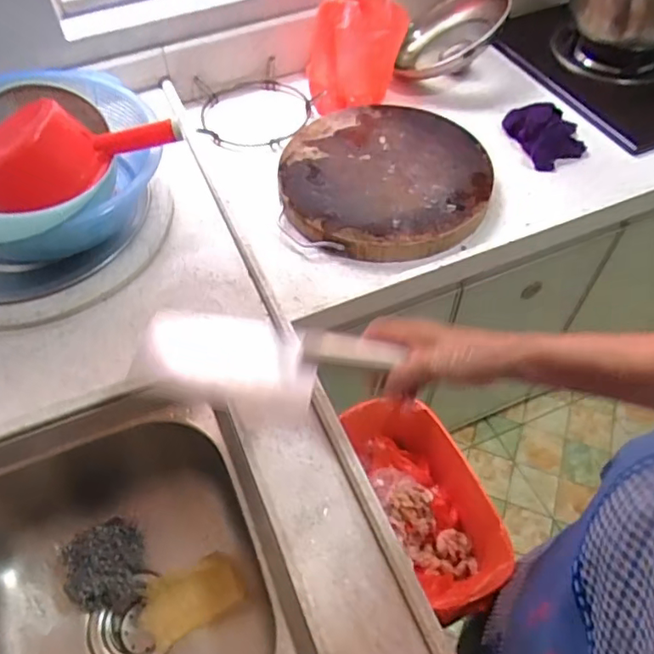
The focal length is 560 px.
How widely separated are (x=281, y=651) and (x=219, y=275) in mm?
429

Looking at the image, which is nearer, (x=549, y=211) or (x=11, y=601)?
(x=11, y=601)

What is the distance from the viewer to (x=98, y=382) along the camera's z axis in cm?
63.5

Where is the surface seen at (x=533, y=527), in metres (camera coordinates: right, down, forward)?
(0.471, 0.459, 1.333)

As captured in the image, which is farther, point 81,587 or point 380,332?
point 81,587

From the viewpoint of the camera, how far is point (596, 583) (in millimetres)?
276

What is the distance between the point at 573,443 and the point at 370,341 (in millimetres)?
1109

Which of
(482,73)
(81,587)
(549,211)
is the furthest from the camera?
(482,73)

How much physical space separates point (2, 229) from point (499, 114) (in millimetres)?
796

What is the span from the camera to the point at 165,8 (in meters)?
0.94

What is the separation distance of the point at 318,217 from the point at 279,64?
0.41 metres

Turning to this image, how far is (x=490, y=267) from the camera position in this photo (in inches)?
33.14

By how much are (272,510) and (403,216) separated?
0.45 meters

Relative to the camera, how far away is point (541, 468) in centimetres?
141.7

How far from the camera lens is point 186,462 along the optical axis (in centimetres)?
73.5

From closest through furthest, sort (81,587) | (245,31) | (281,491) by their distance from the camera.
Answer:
1. (281,491)
2. (81,587)
3. (245,31)

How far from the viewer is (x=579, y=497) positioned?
1.38 m

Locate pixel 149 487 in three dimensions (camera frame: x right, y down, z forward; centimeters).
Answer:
(-24.0, 21.6, 75.9)

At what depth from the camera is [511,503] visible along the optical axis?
1373mm

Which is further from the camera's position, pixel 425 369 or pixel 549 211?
pixel 549 211

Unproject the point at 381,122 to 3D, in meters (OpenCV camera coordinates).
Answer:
(0.088, -0.330, 0.910)

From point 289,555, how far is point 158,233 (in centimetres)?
44.9

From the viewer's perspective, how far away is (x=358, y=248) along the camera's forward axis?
0.77 m
